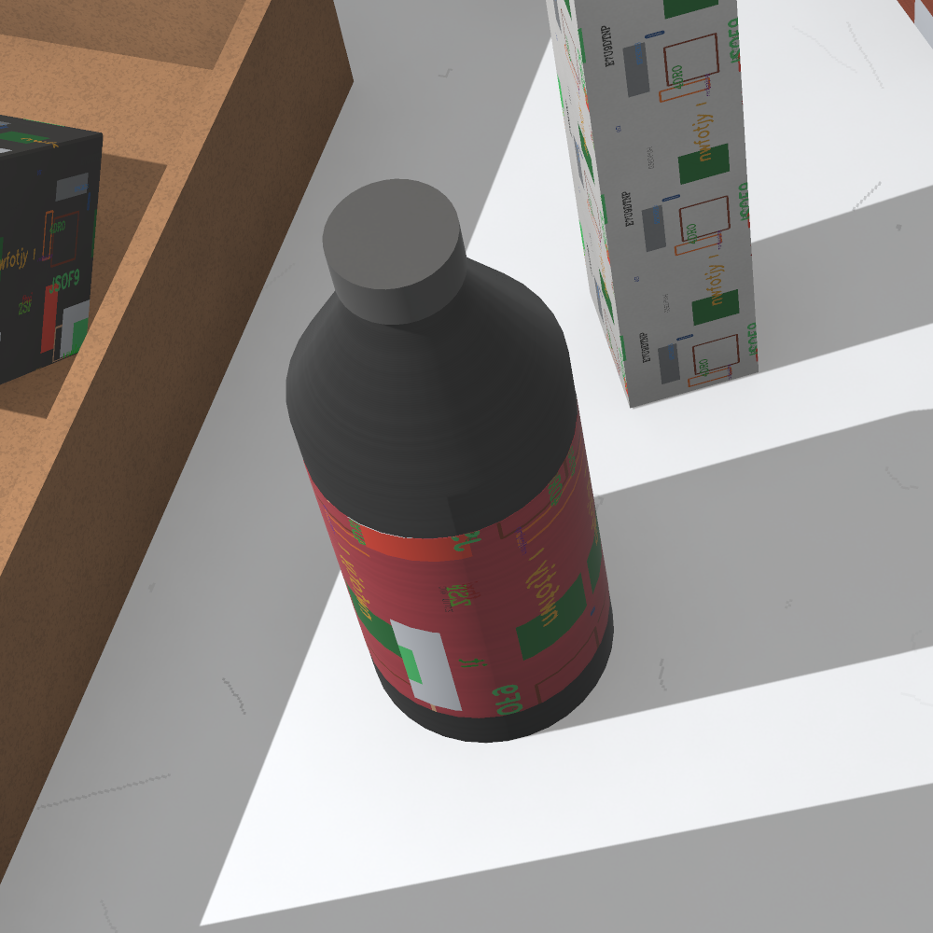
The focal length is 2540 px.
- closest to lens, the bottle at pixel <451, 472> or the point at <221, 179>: the bottle at pixel <451, 472>
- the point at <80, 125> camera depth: 81.5cm
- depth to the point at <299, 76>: 76.7cm
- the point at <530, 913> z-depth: 65.3cm
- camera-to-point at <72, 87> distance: 82.4cm
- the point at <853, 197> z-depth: 76.3cm
